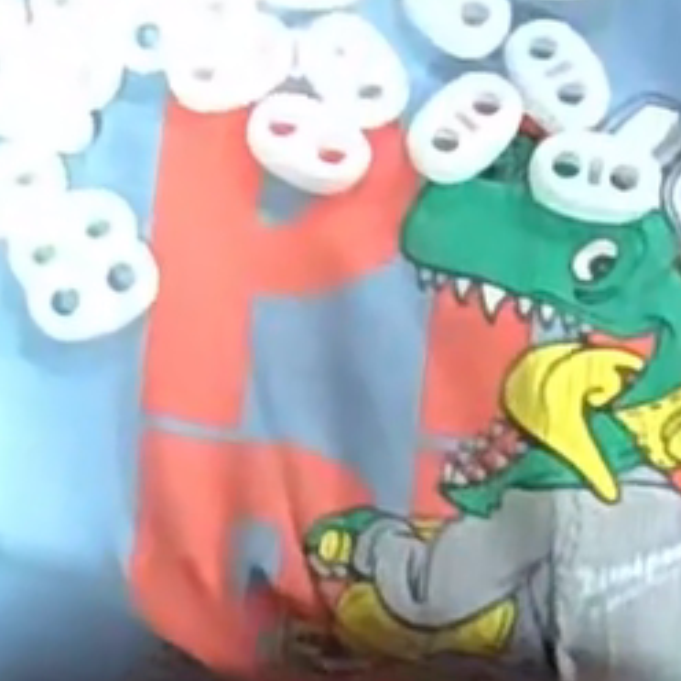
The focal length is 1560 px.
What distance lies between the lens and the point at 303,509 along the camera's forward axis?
0.26 m

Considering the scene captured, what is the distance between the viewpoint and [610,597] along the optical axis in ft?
0.82

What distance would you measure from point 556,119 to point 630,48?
0.02 metres

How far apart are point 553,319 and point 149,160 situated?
0.249 feet

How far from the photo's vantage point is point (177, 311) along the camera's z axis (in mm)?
268

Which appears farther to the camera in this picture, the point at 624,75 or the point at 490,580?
the point at 624,75

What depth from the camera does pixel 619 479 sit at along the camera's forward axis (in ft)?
0.84

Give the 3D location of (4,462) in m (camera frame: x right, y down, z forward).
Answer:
(-0.057, 0.021, 0.265)

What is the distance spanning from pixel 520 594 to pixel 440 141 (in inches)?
3.16

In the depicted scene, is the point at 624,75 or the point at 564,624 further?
the point at 624,75

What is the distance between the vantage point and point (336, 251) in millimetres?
274

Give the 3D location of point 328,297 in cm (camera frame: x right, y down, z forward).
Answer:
(-0.2, -0.7, 27.1)

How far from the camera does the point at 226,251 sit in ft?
0.89

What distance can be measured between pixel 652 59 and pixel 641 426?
0.07 meters

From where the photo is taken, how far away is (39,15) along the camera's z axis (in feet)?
0.94

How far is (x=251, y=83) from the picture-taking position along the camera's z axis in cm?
27.9

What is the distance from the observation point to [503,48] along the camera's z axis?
0.920ft

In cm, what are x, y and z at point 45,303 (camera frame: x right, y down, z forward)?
(-5.0, -0.6, 26.9)

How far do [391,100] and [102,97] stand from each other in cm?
5.1

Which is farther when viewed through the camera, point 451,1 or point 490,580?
point 451,1
